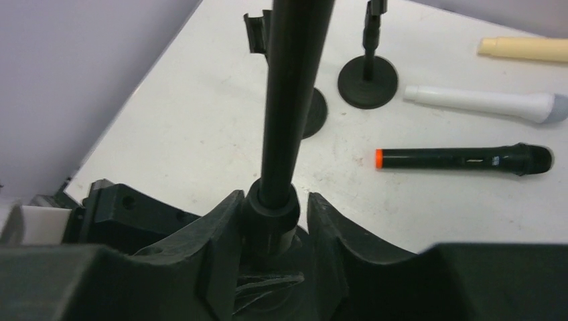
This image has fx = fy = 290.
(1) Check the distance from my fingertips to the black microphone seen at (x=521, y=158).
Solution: Measured from the fingertips, the black microphone is 436 mm away.
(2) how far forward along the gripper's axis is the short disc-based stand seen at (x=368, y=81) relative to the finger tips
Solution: Moving straight along its axis, the tool tip reaches the level of the short disc-based stand seen at (x=368, y=81) after 369 mm.
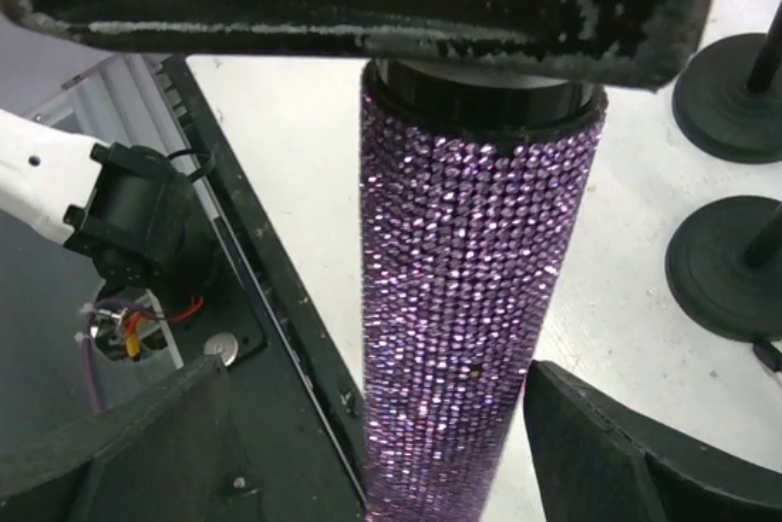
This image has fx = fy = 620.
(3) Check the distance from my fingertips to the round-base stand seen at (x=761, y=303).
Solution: Measured from the fingertips, the round-base stand seen at (x=761, y=303) is 377 mm away.
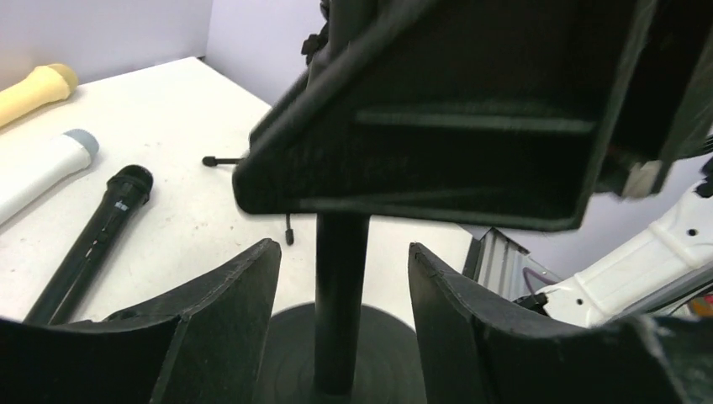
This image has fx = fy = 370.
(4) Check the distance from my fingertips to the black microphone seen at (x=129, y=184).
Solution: Measured from the fingertips, the black microphone seen at (x=129, y=184) is 403 mm away.
